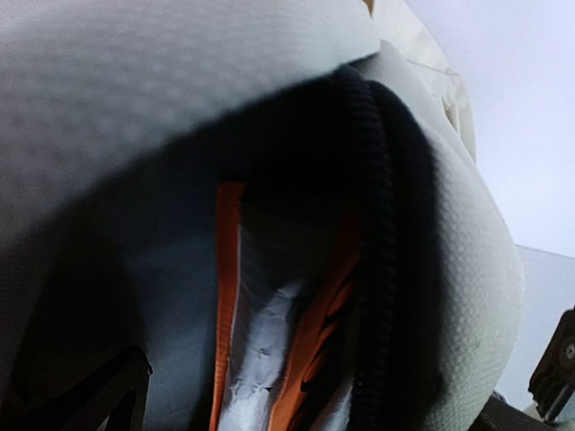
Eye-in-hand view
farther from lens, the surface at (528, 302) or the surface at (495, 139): The surface at (528, 302)
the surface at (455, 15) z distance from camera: 27.2 cm
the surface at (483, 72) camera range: 31.2 cm
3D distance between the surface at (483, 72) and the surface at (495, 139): 12.3 cm
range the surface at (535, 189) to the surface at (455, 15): 33.2 cm
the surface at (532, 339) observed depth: 42.9 cm
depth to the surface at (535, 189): 40.1 cm
